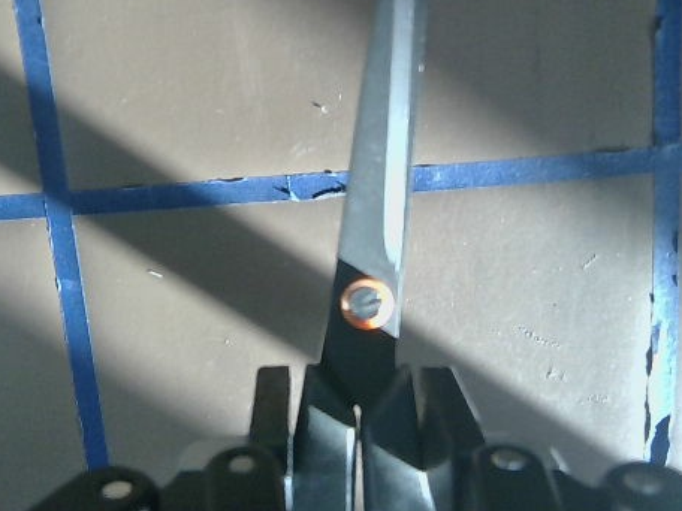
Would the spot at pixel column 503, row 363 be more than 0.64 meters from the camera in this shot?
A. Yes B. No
B. No

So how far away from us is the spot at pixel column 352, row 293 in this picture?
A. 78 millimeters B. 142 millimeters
B. 142 millimeters

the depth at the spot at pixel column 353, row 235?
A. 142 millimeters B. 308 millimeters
A. 142 millimeters

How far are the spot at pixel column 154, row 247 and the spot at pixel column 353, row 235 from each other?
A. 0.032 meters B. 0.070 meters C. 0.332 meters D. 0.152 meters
D. 0.152 meters

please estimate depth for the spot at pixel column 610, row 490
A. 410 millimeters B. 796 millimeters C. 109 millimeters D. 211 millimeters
C. 109 millimeters

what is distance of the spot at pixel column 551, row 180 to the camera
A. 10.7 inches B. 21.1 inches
A. 10.7 inches

